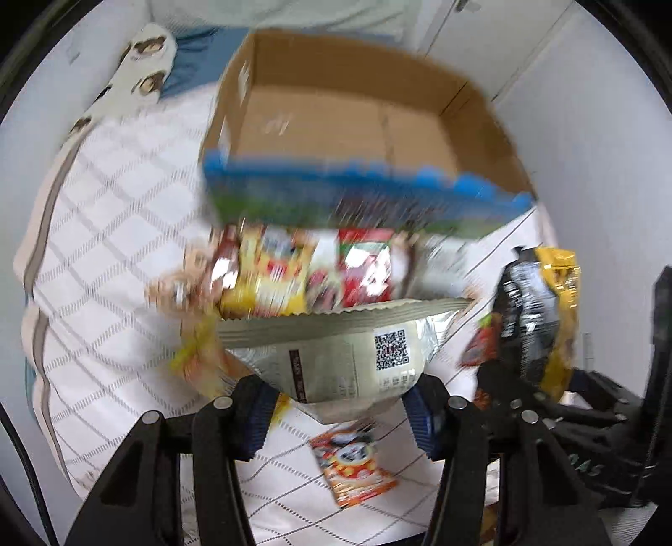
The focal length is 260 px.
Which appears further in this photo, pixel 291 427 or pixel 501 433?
pixel 291 427

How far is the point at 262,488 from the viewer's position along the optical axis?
0.697 ft

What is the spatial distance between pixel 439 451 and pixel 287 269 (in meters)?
0.193

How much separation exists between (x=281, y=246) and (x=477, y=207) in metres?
0.191

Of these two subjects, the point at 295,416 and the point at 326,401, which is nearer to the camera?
the point at 326,401

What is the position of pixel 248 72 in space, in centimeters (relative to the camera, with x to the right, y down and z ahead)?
(-9.8, -24.8, 21.7)

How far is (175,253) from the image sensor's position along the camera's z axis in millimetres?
219

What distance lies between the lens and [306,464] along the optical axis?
0.776ft

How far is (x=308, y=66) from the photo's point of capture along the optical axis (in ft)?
0.787

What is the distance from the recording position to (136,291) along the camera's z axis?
0.658 feet

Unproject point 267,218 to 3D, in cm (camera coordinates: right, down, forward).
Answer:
(-5.8, -5.9, 22.2)

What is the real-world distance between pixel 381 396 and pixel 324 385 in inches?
0.87

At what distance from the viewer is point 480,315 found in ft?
0.971

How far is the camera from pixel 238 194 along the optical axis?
0.180 metres

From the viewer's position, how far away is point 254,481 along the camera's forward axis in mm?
213

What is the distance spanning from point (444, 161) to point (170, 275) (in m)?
0.373
